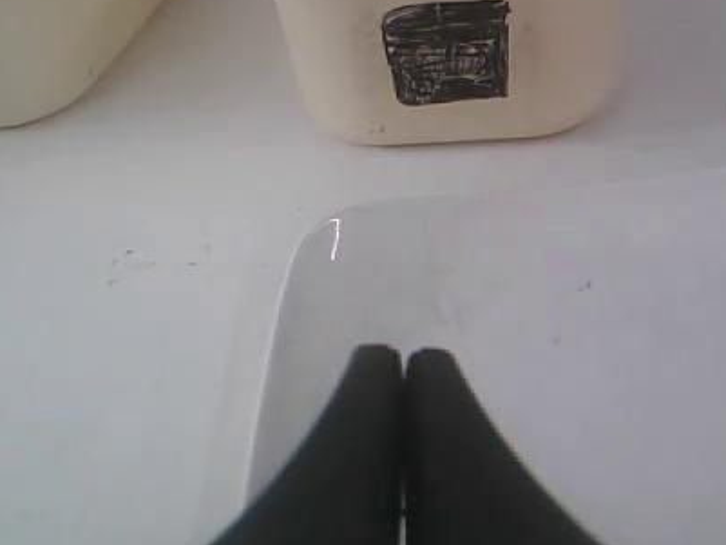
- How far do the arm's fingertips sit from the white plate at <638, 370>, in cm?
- about 22.3 cm
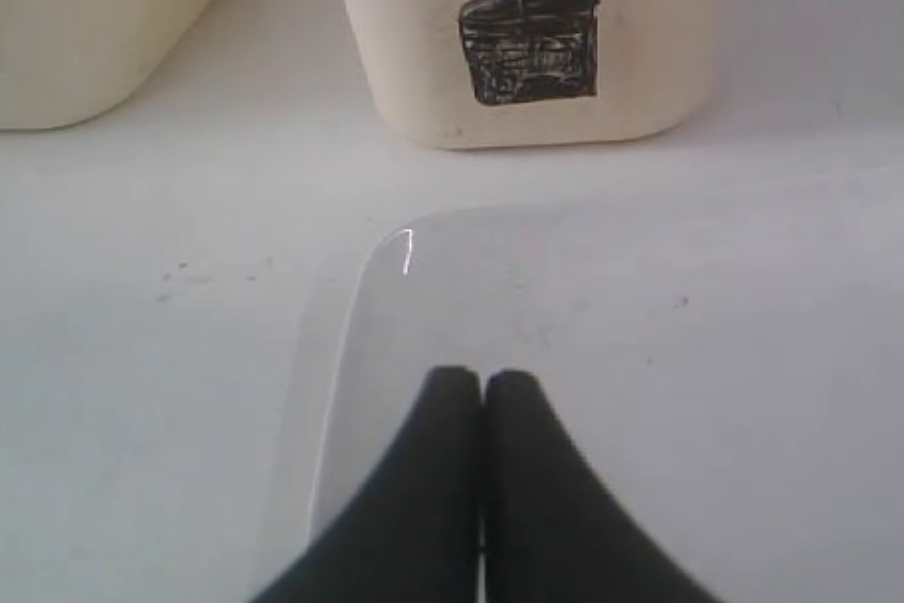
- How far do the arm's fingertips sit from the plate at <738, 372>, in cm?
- about 22.9 cm
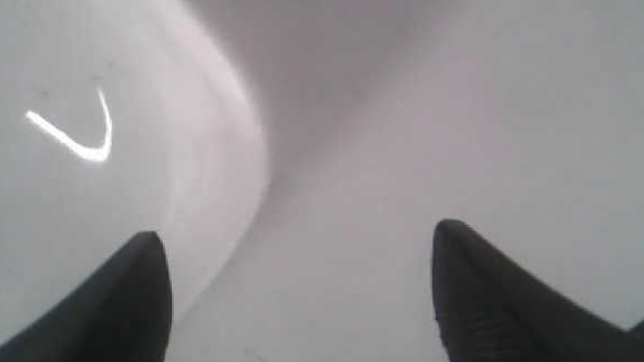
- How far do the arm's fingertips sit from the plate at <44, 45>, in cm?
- about 10.9 cm
